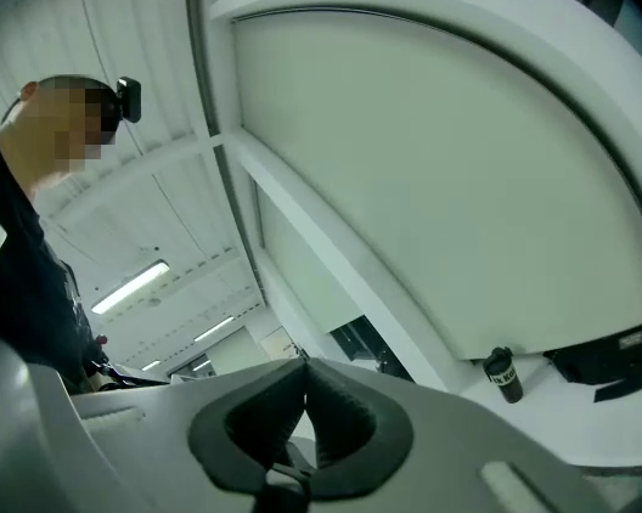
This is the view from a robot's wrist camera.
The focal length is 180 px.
Estimate how far from the lens the surface at <379, 133> is. (Unit: cm) Round it. Number only.
46
Depth check: is the surface at <426, 303> in front of the surface at <264, 122> from the camera's point of view? Yes or no?
Yes
Range to the surface at <348, 134>? (Unit: cm) Round it. Number only.
55
the surface at <388, 354> or the surface at <172, 243> nearer to camera
surface at <388, 354>
Quick one: depth of the surface at <270, 221>? (Unit: cm) Round it. Number only.
180
